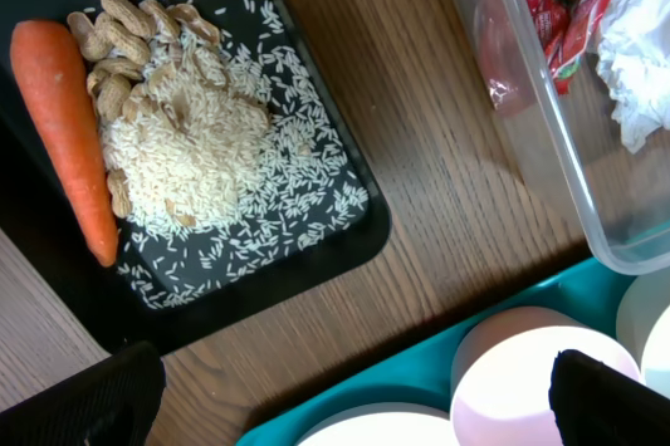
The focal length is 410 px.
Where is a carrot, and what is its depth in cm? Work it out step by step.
Position in the image: (68, 132)
Edge pixels: (29, 20), (117, 240)
Size in the image = sqrt((117 - 29)**2 + (240 - 20)**2) = 237 px
Physical size ~ 12.1 cm
Distance from the camera = focal length * physical size / size in the image = 410 * 12.1 / 237 = 20.9 cm
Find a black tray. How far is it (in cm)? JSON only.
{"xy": [331, 233], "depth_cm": 26.0}
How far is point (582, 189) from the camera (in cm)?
15.5
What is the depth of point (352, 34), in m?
0.23
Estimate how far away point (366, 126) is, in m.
0.24
